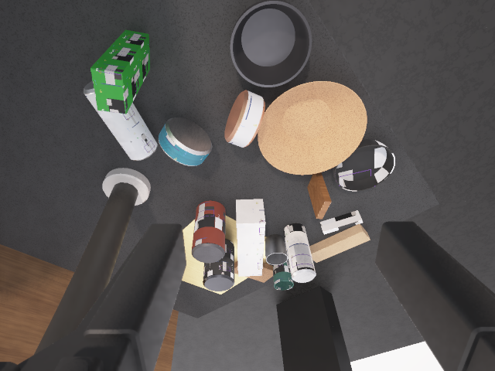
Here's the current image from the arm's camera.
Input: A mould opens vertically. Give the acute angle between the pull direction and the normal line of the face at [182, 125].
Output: approx. 90°
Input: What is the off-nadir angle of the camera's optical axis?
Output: approx. 43°
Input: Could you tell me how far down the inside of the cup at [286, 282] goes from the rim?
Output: approx. 2.9 in
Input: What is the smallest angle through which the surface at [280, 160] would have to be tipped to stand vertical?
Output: approx. 45°
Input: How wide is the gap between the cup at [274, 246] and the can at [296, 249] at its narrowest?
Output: approx. 0.4 in
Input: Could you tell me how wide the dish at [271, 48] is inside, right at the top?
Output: approx. 4.1 in
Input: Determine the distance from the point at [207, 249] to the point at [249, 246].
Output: approx. 4.7 in
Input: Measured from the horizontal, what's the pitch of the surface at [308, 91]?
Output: approx. 42°
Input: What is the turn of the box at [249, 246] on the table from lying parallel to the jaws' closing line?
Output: approx. 89°
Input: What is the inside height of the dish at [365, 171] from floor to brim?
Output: approx. 1.0 in
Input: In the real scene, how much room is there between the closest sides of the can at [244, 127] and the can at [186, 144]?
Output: approx. 1.2 in
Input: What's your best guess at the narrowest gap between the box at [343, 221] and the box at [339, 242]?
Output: approx. 1.6 in
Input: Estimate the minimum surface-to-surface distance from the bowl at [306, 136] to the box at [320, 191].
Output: approx. 1.3 in
